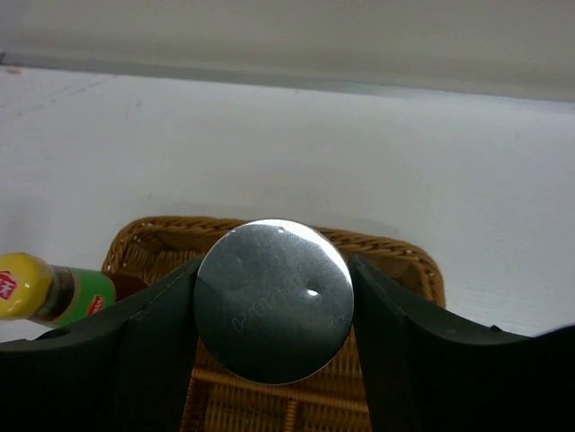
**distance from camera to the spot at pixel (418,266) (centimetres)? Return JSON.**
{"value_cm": 27.6}

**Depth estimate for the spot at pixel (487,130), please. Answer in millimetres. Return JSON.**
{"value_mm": 378}

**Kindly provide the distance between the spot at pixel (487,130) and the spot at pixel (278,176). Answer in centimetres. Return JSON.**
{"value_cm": 23.1}

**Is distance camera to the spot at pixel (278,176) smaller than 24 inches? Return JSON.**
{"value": true}

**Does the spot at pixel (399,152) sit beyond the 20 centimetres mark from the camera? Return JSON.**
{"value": true}

